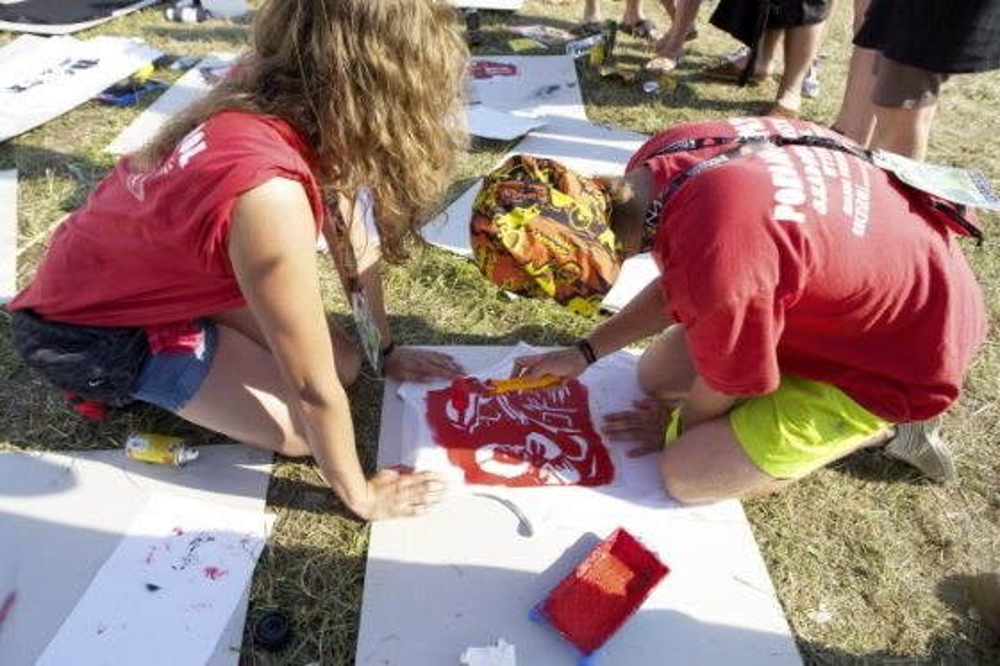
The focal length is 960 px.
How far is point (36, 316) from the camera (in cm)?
155.1
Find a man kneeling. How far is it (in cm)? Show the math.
Location: (750, 297)
Endpoints: (475, 204), (965, 372)
Size in the image = √((965 - 475)² + (372 - 204)²) = 518 px
Physical size ≈ 73.3 cm
Distance = focal length × physical size / size in the image = 960 × 73.3 / 518 = 135.8 cm
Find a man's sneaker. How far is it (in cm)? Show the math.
Location: (924, 449)
Endpoints: (897, 427), (954, 475)
Size in the image = √((954 - 897)² + (475 - 427)²) = 75 px
Physical size ≈ 13.4 cm
Distance = focal length × physical size / size in the image = 960 × 13.4 / 75 = 171.5 cm
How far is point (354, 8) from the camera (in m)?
1.197
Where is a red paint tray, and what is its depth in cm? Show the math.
Location: (602, 593)
Endpoints: (559, 632), (647, 549)
Size in the image = √((647 - 559)² + (632 - 549)²) = 121 px
Physical size ≈ 18.6 cm
Distance = focal length × physical size / size in the image = 960 × 18.6 / 121 = 147.6 cm
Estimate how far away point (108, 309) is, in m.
1.519
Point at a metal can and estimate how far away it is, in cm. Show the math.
Location: (159, 449)
Endpoints: (125, 443), (197, 456)
Size in the image = √((197 - 125)² + (456 - 443)²) = 73 px
Physical size ≈ 12.3 cm
Distance = focal length × physical size / size in the image = 960 × 12.3 / 73 = 161.8 cm
